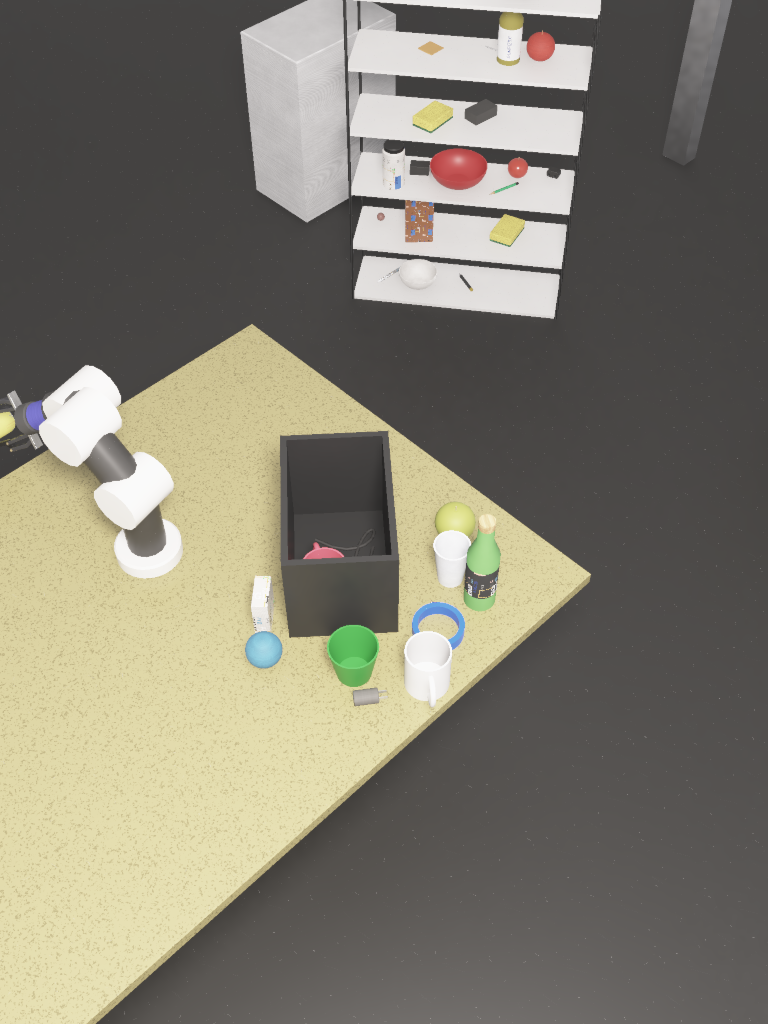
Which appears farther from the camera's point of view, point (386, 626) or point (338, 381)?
point (338, 381)

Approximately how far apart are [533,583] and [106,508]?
2.636 ft

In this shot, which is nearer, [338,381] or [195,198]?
[338,381]

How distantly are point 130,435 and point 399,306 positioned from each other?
151.7 cm

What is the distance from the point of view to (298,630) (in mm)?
2113

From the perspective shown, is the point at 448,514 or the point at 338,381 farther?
the point at 338,381

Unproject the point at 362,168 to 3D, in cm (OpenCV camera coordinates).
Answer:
(-6.5, -104.5, 354.2)

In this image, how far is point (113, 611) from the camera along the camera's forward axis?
2167 millimetres

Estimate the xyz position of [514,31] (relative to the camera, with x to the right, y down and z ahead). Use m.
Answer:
(0.346, -1.274, 3.086)

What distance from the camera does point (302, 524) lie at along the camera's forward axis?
2.29m

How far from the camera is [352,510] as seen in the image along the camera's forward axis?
2.31 m

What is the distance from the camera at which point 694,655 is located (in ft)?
9.57

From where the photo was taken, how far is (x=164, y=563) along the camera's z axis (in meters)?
2.20

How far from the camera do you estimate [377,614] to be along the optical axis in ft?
6.85

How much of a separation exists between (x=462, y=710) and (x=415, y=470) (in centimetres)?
72.4

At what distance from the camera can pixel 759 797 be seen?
8.777 feet

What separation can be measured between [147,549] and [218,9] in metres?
3.57
